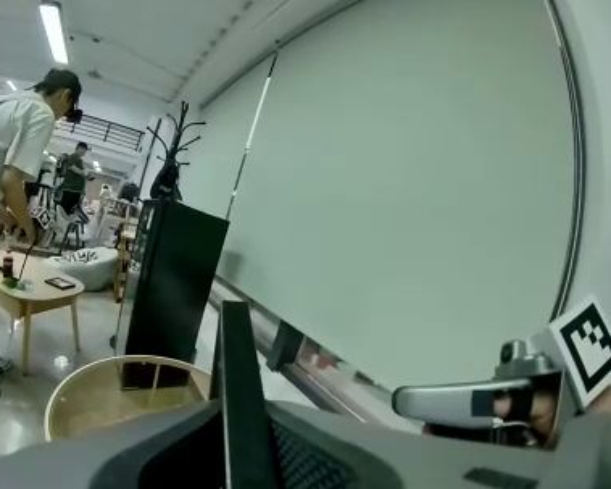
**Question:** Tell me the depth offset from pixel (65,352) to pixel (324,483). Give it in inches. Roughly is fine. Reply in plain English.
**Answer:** I'd say -34 inches.

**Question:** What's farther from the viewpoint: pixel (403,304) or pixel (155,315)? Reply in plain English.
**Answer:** Looks like pixel (155,315).

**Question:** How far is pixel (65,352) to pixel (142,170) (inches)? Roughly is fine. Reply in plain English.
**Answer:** Straight line: 246 inches.

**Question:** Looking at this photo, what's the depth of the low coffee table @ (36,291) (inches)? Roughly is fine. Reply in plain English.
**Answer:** Estimated at 29 inches.

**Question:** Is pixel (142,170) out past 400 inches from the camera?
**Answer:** no

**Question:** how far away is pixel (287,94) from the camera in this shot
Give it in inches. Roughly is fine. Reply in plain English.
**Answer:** It's roughly 60 inches from the lens.

